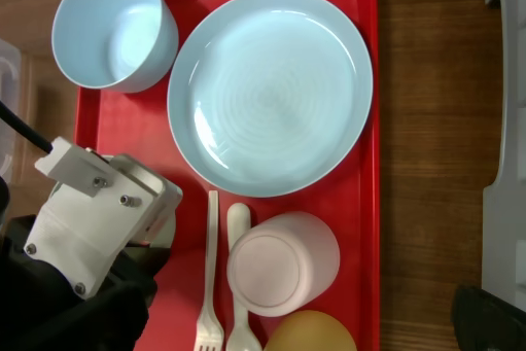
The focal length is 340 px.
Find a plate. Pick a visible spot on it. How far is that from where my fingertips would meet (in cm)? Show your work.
Where the fingertips would meet: at (297, 299), depth ≈ 9.5 cm
Plate: at (271, 96), depth ≈ 30.7 cm
Ahead = object depth - fingertip depth = 30.7 - 9.5 = 21.2 cm
Right of the fingertips ≈ -2.5 cm
Down from the fingertips ≈ -10.9 cm
Distance = sqrt(ahead^2 + right^2 + down^2) = sqrt(21.2^2 + (-2.5)^2 + (-10.9)^2) = 24.0 cm
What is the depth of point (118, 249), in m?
0.19
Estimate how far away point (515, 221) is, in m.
0.21
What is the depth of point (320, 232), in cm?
25.5
